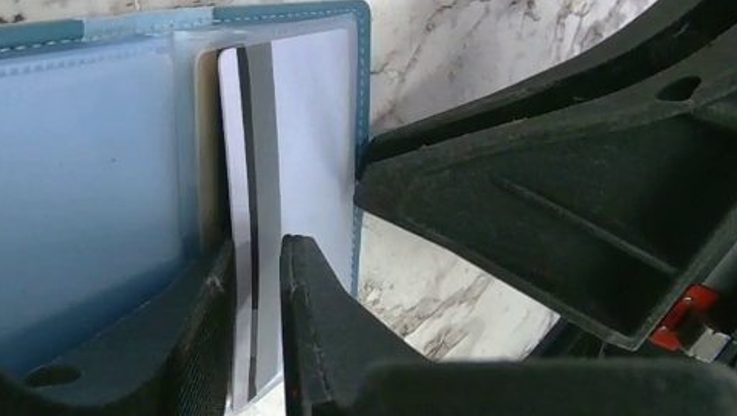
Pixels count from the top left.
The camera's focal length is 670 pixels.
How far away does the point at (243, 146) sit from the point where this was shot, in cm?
Somewhere near 14.6 cm.
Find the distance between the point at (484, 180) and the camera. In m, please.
It's roughly 0.174 m from the lens.
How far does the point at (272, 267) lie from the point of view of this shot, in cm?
The point at (272, 267) sits about 16.3 cm away.
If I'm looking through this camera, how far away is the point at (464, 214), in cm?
I'd say 17.9 cm.
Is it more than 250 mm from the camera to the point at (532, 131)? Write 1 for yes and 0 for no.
0
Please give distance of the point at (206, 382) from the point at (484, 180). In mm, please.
Just about 100 mm.
